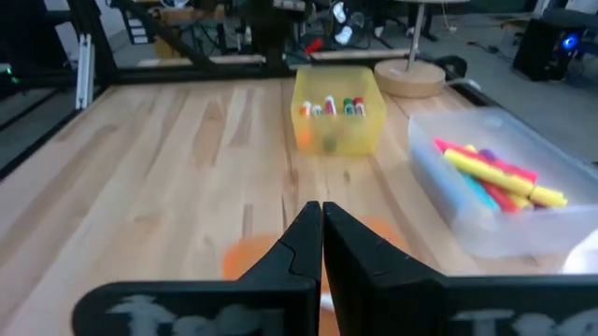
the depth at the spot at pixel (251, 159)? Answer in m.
0.429 metres
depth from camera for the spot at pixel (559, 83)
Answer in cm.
287.2 centimetres
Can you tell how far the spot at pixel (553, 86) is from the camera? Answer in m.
2.815 metres
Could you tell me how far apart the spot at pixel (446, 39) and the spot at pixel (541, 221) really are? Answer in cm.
464.1 centimetres
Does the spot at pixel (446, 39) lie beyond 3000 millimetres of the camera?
yes
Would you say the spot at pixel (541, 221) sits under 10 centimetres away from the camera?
no
